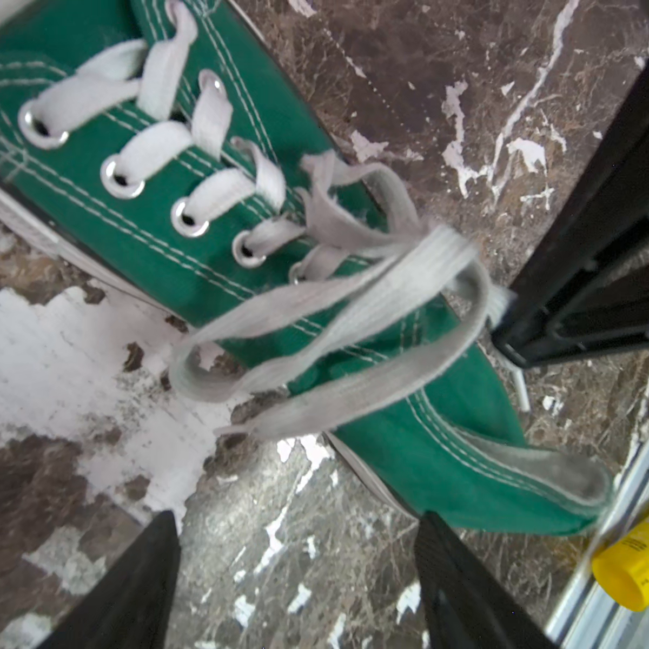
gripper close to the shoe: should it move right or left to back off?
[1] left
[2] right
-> 2
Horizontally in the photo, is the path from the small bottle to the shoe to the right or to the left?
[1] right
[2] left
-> 2
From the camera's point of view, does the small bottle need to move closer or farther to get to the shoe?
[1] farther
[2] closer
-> 2
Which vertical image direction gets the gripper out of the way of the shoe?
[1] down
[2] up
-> 1
